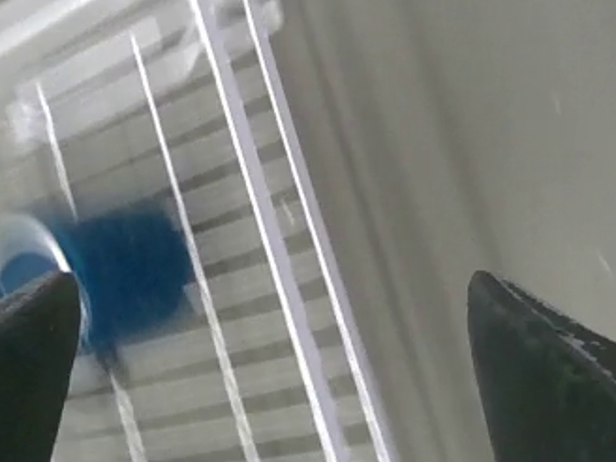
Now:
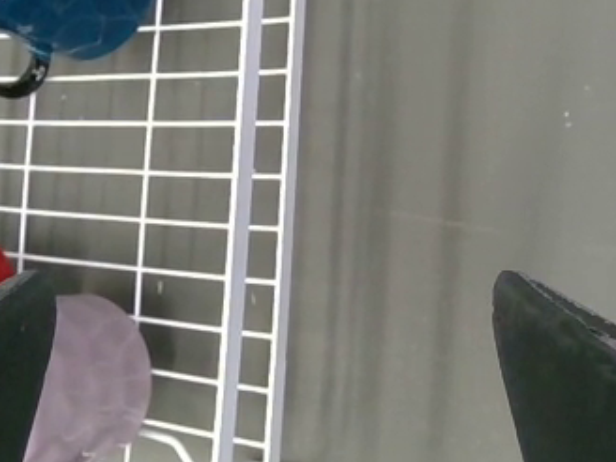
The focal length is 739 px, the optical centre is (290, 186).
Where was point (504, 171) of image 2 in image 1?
hidden
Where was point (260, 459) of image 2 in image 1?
out of view
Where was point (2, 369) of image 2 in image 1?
on the gripper
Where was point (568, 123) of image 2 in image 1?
[605, 270]
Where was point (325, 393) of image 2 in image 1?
out of view
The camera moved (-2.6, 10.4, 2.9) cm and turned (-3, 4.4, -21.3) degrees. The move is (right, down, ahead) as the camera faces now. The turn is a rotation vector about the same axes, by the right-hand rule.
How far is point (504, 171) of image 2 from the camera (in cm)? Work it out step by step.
In image 1: hidden, so can't triangulate
Estimated depth ≈ 36.4 cm
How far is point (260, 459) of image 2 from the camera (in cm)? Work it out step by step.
In image 1: out of view, so can't triangulate
Estimated depth ≈ 40.2 cm
